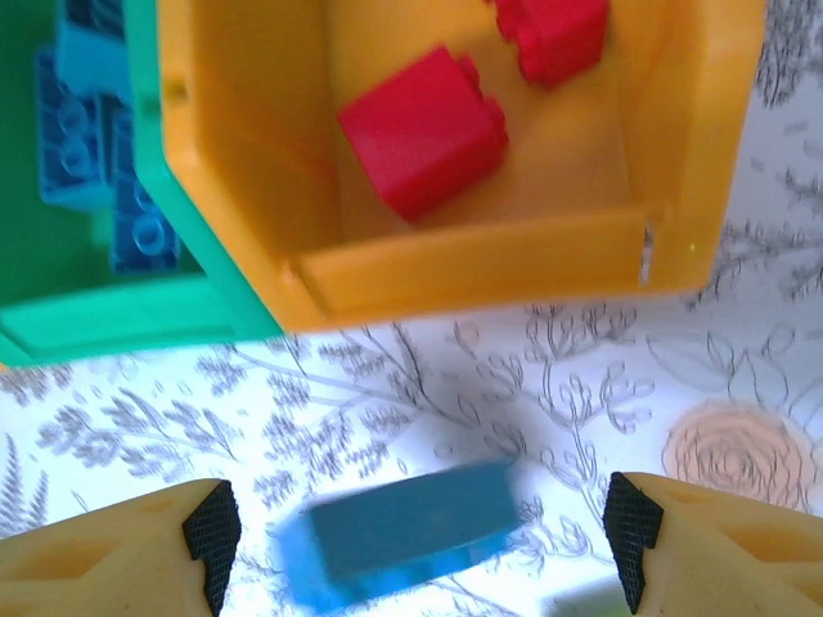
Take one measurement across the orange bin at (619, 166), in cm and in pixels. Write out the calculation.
Actual span: about 12.1 cm
Opposite edges: (170, 165), (733, 165)
Span in the image = 733 - 170 = 563 px
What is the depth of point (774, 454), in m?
0.15
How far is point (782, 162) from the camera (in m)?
0.15
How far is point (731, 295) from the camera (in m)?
0.15
